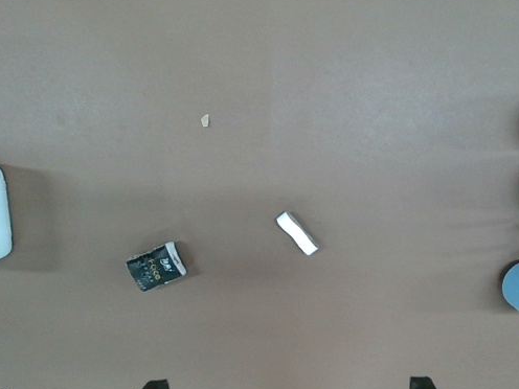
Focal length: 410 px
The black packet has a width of 50 millimetres.
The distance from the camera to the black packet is 587 millimetres.
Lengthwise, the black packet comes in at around 76 millimetres.
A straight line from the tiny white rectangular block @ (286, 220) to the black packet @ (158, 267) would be 198 millimetres long.
